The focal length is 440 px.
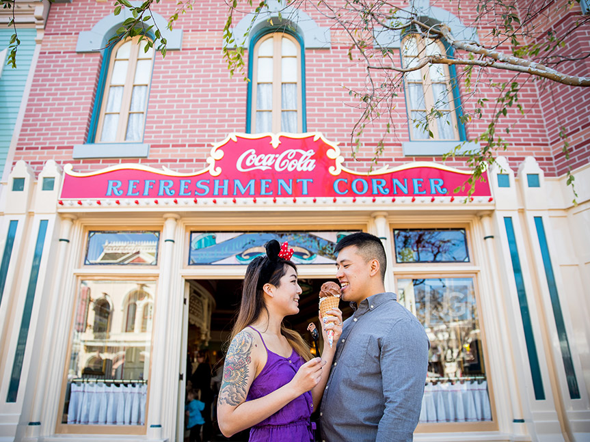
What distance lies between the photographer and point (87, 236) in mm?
6632

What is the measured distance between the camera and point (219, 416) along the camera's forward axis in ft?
8.13

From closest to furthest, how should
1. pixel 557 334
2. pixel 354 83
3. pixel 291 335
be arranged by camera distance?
pixel 291 335 → pixel 557 334 → pixel 354 83

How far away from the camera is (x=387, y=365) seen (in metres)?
2.39

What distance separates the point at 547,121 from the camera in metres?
7.04

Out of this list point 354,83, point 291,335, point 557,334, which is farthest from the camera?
point 354,83

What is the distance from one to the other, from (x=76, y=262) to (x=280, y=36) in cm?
518

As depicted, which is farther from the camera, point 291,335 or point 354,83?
point 354,83

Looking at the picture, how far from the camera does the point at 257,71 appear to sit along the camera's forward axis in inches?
305

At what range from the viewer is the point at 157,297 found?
618 centimetres

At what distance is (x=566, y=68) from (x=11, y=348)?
8.97 meters

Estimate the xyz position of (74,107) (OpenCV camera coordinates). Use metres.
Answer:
(-3.61, -1.85, 7.15)

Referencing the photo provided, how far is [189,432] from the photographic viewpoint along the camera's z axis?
26.2 ft

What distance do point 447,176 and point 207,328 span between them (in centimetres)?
762

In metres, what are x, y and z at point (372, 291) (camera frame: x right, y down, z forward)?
(0.51, 0.46, 2.88)

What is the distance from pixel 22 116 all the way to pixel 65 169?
1627mm

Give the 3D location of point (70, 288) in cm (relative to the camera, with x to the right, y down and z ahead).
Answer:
(-320, 96, 624)

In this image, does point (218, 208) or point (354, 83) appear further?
point (354, 83)

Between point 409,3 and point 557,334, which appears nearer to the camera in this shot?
point 557,334

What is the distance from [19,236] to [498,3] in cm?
696

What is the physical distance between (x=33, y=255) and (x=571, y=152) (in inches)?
312

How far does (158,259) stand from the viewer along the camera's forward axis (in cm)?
645

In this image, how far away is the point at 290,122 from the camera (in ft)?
24.2
